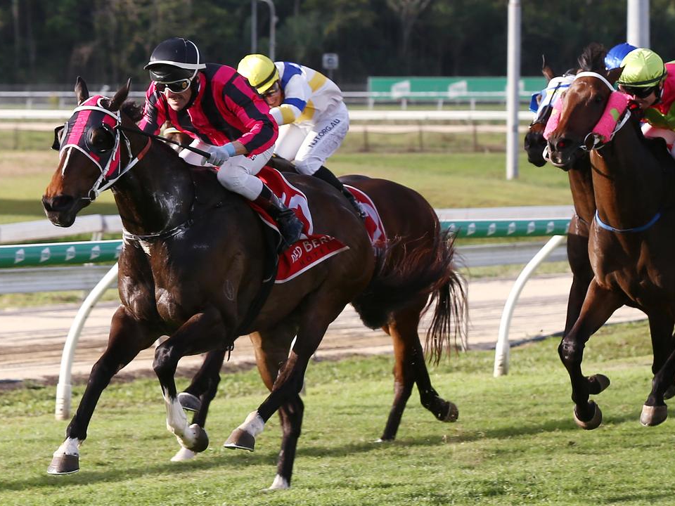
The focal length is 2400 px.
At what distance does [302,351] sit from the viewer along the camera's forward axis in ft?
35.3

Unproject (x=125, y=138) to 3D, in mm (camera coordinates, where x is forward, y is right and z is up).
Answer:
(9462, -838, 454)

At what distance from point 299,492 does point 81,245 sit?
575 cm

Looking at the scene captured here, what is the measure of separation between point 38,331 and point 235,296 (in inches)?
351

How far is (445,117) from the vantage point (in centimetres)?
6478

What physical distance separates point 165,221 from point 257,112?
0.91m

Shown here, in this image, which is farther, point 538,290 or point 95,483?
point 538,290

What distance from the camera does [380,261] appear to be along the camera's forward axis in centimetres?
1224

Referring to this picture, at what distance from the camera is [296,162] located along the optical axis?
12.9m

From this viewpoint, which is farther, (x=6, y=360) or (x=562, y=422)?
(x=6, y=360)

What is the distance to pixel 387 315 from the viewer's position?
41.0 feet

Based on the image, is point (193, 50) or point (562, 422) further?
point (562, 422)

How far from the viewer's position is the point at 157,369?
9.31 m

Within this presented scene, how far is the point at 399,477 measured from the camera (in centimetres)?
1014

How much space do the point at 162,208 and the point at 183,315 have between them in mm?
446

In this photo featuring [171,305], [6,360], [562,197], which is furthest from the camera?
[562,197]

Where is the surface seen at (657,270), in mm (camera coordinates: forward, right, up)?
(11138, 1484, -80)

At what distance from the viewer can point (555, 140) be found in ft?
33.1

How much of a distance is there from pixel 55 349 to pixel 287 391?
7.12 m

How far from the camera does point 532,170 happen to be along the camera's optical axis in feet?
170

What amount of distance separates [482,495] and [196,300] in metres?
1.41

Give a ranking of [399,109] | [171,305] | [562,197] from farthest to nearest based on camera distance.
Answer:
[399,109]
[562,197]
[171,305]

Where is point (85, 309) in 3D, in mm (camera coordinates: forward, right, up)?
(13239, -1394, -313)
